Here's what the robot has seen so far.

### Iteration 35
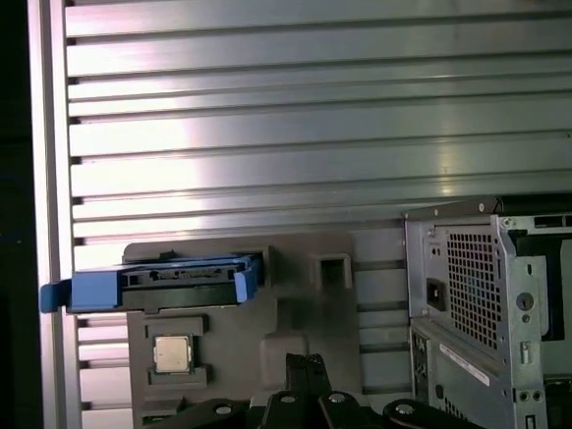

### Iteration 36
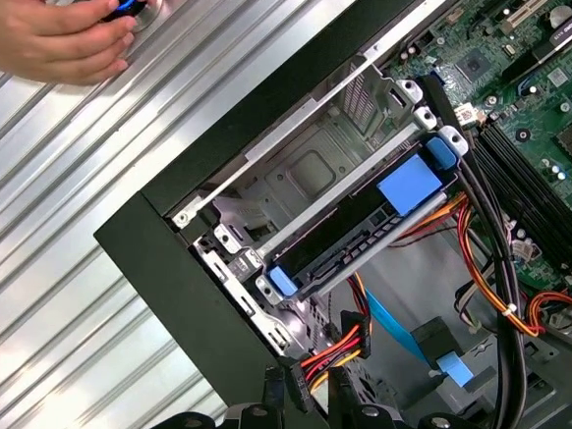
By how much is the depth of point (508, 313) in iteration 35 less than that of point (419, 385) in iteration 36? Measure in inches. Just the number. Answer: 6
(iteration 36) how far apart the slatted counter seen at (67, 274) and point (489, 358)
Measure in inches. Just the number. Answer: 15
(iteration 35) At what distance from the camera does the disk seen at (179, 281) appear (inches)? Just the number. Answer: 9
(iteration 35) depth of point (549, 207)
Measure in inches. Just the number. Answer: 8
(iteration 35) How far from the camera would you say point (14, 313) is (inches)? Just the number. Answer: 46
